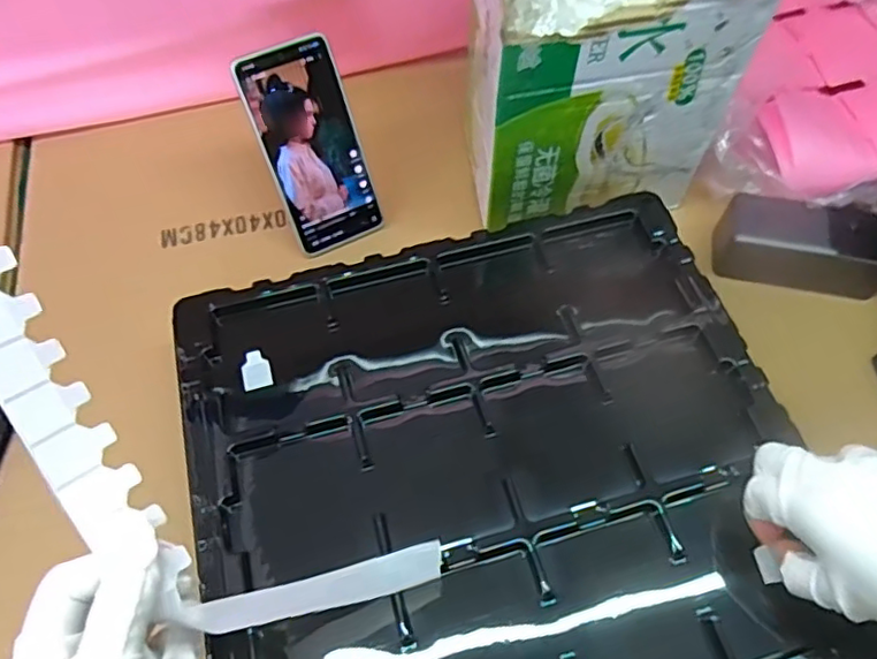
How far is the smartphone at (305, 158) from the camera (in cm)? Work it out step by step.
Edge pixels: (276, 45), (349, 242)
True span across the view ~ 17.1 cm
Span in pixels = sqrt((349 - 276)**2 + (242 - 45)**2) = 210 px
Focal length ~ 670 px
Distance = focal length * true span / span in pixels = 670 * 17.1 / 210 = 54.6 cm
